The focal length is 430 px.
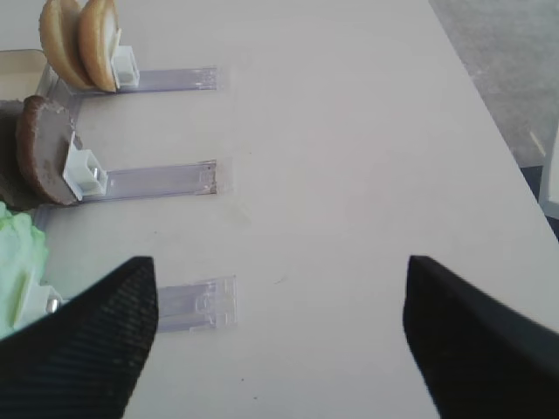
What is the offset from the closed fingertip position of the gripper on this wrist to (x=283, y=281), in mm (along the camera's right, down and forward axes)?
(1, 36, 185)

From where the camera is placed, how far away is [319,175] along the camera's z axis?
1.213 feet

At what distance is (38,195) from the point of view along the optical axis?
0.955 ft

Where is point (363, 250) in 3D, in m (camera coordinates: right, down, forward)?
(0.062, 0.042, 0.325)

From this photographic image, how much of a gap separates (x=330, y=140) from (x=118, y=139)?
0.194 m

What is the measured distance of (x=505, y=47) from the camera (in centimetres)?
173.3

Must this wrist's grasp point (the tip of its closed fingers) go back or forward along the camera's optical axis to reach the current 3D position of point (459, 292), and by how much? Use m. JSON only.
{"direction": "back", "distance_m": 0.026}

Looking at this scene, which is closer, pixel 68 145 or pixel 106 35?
pixel 68 145

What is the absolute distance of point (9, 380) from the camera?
2.40 inches

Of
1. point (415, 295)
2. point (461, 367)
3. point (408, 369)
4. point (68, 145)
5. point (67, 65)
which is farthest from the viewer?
point (67, 65)

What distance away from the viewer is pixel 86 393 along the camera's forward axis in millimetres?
80

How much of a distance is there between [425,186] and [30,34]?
1.497 feet

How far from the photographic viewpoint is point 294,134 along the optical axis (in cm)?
39.9

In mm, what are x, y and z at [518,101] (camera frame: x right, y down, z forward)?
(848, -340, 1543)

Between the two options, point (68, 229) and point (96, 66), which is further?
point (96, 66)

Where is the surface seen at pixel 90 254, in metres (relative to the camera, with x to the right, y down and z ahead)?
(-0.141, 0.043, 0.315)

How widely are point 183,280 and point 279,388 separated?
0.098m

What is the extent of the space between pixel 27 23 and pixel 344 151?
397mm

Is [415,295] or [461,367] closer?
[461,367]

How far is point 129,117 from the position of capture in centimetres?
40.6

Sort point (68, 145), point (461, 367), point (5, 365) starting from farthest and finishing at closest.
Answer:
point (68, 145) → point (461, 367) → point (5, 365)

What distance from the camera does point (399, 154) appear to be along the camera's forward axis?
0.389m

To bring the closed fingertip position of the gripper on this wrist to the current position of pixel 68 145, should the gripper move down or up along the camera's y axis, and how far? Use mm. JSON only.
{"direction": "up", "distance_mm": 63}

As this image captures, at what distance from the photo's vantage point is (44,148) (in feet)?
0.953

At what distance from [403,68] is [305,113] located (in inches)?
5.24

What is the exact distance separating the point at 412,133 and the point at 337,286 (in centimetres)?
18.1

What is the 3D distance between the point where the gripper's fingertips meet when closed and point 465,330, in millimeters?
51
